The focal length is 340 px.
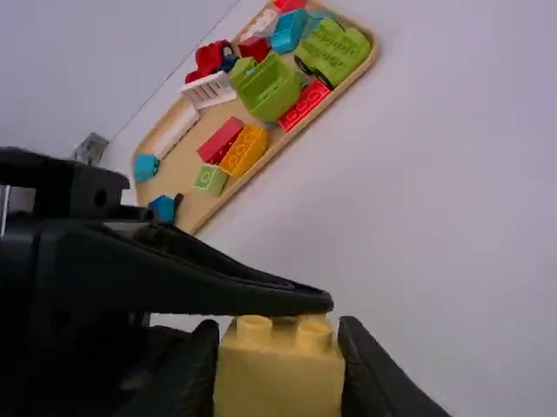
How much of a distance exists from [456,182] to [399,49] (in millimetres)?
168

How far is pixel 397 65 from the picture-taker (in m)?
0.343

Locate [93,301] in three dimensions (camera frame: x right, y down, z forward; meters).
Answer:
(-0.047, 0.023, 0.086)

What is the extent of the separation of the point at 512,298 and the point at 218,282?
0.671ft

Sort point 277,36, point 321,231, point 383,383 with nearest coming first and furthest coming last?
point 383,383, point 321,231, point 277,36

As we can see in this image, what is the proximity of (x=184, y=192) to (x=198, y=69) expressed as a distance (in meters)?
0.205

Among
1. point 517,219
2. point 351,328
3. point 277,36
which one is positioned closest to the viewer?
point 351,328

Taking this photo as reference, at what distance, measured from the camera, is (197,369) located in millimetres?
67

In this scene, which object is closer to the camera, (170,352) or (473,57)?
(170,352)

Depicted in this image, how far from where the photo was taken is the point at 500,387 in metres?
0.199

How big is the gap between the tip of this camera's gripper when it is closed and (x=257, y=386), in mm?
15

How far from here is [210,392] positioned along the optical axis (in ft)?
0.265

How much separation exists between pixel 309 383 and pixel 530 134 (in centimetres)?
25.7

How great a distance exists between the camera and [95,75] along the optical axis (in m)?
0.627

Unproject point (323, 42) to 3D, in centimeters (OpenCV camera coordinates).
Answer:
(5.0, -19.6, 39.0)

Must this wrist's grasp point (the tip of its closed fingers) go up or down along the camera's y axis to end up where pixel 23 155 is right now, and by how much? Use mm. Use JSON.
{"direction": "up", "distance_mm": 51}

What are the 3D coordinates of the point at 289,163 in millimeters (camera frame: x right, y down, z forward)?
(11, -54, 376)

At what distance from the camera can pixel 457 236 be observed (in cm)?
24.6

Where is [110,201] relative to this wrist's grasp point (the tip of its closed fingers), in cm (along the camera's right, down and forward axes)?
(-6.9, -3.9, 4.3)

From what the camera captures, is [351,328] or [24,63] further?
[24,63]

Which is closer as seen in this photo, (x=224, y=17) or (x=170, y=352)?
(x=170, y=352)

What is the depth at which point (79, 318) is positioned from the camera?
0.102m

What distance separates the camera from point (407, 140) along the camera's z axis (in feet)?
0.990

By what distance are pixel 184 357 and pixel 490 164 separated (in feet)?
0.862

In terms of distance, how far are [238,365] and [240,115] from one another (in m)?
0.417

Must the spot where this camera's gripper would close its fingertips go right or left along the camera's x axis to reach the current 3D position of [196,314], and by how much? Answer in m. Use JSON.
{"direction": "left", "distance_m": 0.023}

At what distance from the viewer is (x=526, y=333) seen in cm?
20.2
